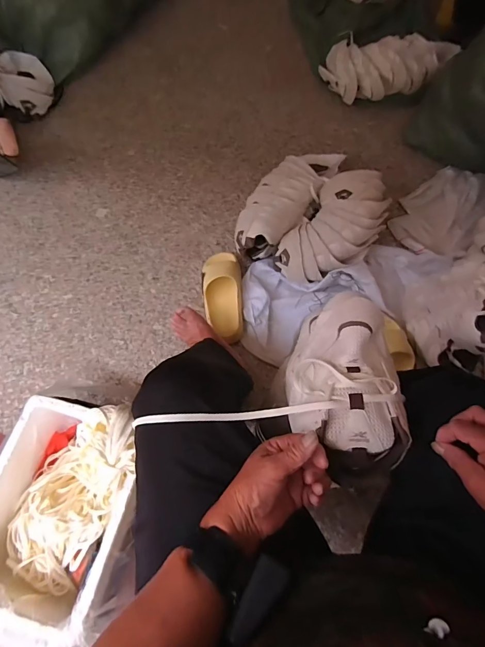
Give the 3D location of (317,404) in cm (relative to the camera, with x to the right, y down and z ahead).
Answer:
(8.6, 9.3, 42.8)

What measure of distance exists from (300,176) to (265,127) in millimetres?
399

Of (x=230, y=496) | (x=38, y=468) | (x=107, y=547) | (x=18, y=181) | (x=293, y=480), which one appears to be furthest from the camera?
(x=18, y=181)

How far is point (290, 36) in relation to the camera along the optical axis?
150.8 centimetres

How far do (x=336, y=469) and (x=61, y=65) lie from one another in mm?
1555

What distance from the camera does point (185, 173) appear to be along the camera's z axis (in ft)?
3.78

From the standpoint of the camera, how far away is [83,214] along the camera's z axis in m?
1.09

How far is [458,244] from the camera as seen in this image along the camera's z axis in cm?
100.2

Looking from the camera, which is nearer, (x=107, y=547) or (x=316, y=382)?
(x=316, y=382)

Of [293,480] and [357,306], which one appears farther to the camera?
[357,306]

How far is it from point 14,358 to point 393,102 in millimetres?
1391

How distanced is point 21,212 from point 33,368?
49.0cm

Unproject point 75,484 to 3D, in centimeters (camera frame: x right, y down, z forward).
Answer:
(-31.7, 30.4, 70.4)

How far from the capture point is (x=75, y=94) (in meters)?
1.28

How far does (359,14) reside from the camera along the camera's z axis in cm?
146.0

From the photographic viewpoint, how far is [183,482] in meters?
0.42

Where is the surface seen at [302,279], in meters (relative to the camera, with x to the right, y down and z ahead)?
(0.154, -0.112, 0.954)

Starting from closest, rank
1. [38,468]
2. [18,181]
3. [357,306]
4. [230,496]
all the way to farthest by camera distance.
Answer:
[230,496] < [357,306] < [38,468] < [18,181]

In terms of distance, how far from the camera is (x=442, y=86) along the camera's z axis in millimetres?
1034

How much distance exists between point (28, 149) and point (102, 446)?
1.07m

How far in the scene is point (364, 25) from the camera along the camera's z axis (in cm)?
144.1

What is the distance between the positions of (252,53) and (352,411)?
5.203 ft

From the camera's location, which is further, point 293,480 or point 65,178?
point 65,178
